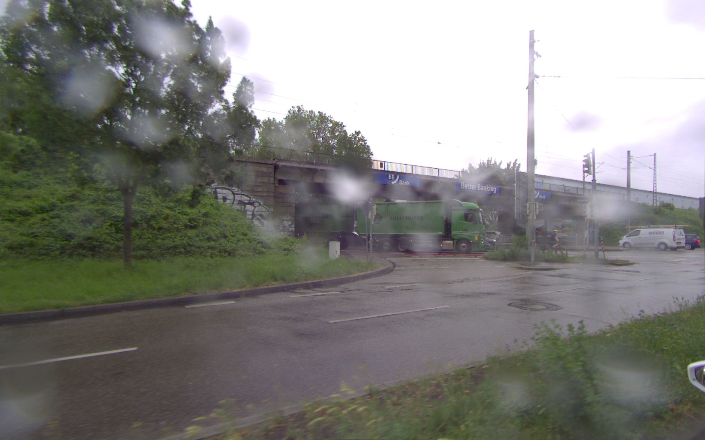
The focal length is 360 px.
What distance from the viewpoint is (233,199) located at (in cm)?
2543

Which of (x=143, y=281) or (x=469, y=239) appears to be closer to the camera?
(x=143, y=281)

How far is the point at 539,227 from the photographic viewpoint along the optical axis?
168 ft

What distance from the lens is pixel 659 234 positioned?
32.9m

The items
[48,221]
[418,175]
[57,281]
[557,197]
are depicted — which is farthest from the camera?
[557,197]

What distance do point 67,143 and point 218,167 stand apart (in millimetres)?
4156

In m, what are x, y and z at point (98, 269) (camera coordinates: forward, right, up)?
(10.66, -7.58, -1.33)

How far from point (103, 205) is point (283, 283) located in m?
10.4

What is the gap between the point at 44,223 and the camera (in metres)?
14.0

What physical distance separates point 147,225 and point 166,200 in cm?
249

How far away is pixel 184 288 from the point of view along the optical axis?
927cm

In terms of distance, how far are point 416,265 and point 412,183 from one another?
17.5m

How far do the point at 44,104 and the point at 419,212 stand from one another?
22965 mm

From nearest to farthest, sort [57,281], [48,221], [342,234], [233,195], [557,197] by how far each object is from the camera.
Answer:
1. [57,281]
2. [48,221]
3. [233,195]
4. [342,234]
5. [557,197]

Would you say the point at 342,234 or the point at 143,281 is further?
the point at 342,234

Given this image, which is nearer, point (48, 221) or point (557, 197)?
point (48, 221)

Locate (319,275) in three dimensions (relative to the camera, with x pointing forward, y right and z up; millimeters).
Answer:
(12086, -1199, -1684)

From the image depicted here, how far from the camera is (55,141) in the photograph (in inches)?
329

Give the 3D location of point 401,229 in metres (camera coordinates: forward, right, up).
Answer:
(28.05, 3.59, -0.51)

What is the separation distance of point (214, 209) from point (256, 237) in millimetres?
3150

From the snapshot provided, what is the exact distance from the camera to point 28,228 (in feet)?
43.4

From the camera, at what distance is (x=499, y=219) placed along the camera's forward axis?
175 feet

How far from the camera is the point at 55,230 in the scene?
13.5 metres
